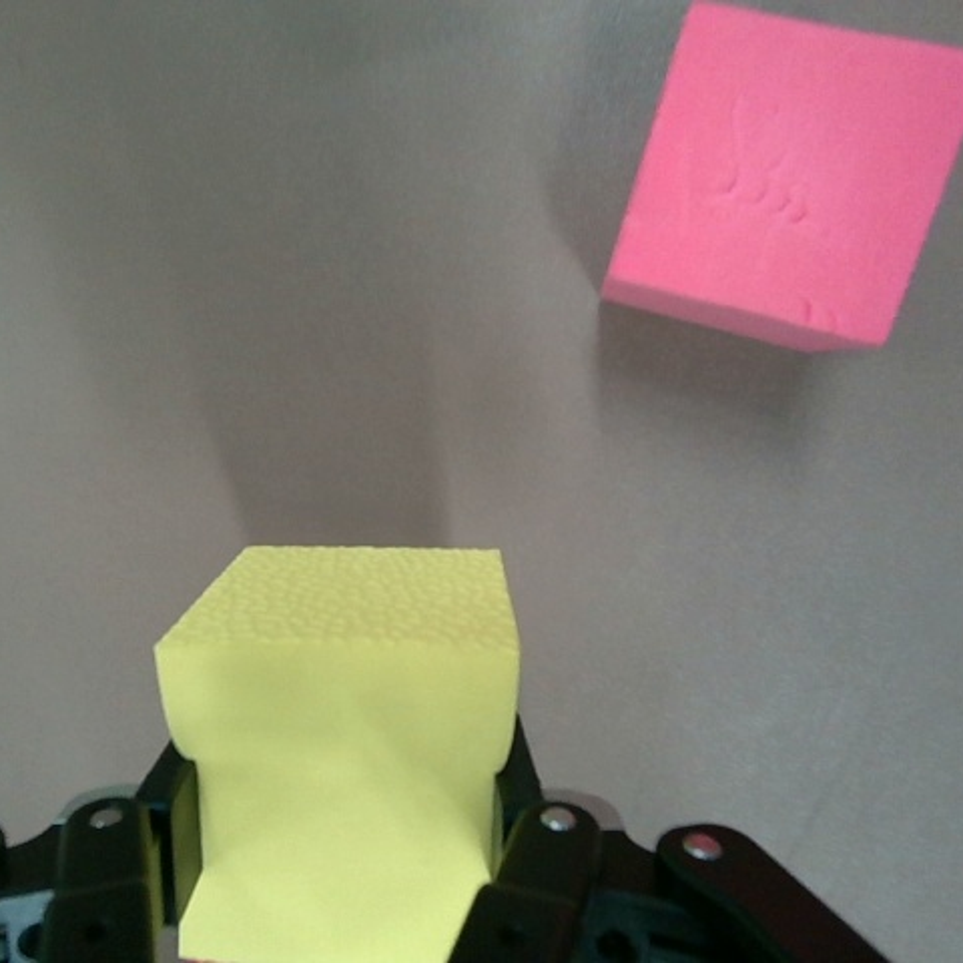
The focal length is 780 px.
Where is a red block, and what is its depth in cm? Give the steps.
Position in the image: (797, 169)
Edges: (650, 133), (931, 217)
Span in pixels = sqrt((931 - 650)**2 + (217 - 133)**2) = 293 px
Real span ~ 6.1 cm
Depth = focal length * real span / span in pixels = 780 * 6.1 / 293 = 16.2 cm
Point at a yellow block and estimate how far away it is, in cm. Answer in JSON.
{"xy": [340, 745], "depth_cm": 12.9}
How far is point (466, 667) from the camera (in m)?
0.124
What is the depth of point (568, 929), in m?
0.085
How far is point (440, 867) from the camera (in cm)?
13.5
